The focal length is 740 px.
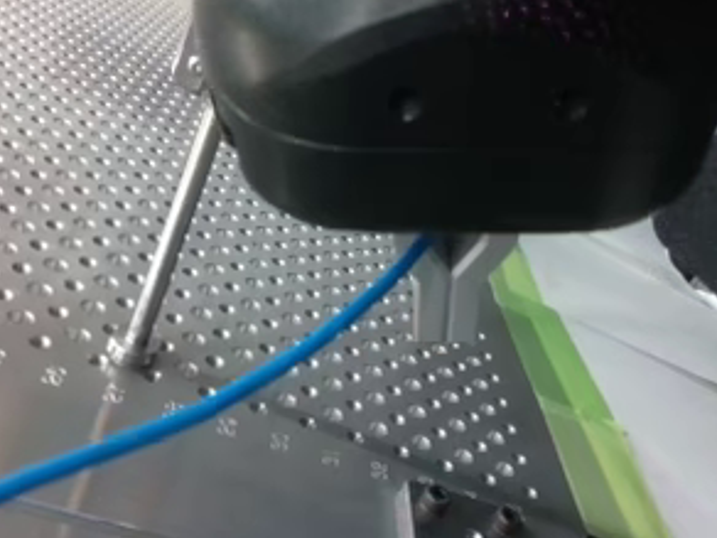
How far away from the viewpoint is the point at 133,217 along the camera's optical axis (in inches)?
14.49

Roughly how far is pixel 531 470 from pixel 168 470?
16.2 cm

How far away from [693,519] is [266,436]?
0.215m

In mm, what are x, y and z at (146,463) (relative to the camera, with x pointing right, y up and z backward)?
(-67, -62, -239)

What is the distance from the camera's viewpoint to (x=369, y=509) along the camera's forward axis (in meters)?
0.262

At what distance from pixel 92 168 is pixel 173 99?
5.97 inches

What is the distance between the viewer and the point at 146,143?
44.6 cm

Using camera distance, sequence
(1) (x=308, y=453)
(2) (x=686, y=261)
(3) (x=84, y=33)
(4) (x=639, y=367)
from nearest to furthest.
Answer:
(1) (x=308, y=453) → (4) (x=639, y=367) → (3) (x=84, y=33) → (2) (x=686, y=261)

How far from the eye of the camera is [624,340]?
50.9cm

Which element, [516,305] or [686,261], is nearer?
[516,305]

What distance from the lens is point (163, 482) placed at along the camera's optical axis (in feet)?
0.770

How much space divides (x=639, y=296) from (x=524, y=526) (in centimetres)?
40.2

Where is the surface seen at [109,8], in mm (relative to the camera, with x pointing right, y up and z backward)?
(-210, 219, -647)

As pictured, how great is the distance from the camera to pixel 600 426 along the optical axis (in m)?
0.382

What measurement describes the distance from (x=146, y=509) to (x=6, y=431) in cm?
4.8

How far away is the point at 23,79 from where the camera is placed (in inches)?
17.76

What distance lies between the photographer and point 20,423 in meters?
0.233

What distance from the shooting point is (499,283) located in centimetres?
49.3

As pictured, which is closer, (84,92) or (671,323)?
(84,92)

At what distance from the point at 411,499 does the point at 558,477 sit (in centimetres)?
9.1

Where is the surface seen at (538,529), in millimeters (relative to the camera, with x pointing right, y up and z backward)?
(71, -103, -290)

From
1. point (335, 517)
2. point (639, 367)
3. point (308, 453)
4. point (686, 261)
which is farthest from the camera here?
point (686, 261)

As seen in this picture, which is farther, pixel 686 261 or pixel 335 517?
pixel 686 261
